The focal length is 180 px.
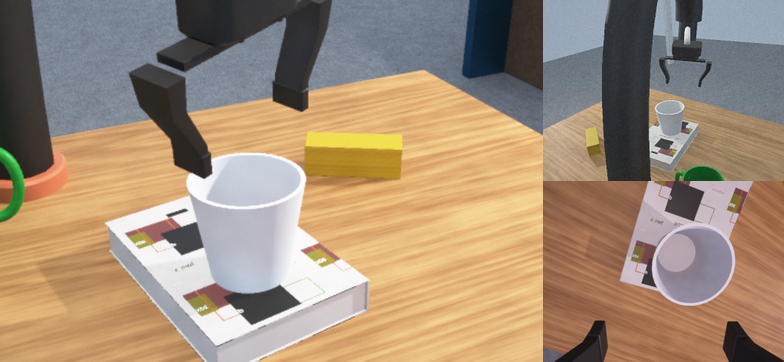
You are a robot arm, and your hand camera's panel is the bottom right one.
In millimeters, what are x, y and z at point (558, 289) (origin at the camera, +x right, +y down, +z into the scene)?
(-165, 27, 274)

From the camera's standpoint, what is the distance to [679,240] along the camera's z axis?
25.2 cm

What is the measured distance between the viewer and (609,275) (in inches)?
11.09

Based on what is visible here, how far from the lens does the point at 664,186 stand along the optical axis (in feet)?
0.765

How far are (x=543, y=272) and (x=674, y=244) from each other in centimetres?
20.0

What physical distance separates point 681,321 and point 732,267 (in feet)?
0.551

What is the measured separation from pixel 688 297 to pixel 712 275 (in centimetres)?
4.1

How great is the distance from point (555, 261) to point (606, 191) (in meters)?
0.127

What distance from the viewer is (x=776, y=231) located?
30.8 centimetres

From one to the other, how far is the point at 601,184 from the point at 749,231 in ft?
0.772

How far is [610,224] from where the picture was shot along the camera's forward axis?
26.2 centimetres

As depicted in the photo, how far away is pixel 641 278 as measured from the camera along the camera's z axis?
0.262 meters

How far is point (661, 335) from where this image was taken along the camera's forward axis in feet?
1.074

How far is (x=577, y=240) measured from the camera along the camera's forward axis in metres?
0.260

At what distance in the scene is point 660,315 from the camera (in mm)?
316

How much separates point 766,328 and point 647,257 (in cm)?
27.3

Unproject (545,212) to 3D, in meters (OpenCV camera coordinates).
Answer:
(-0.164, -0.081, 0.243)

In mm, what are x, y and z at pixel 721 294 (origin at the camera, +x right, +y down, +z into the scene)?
(100, 40, 324)
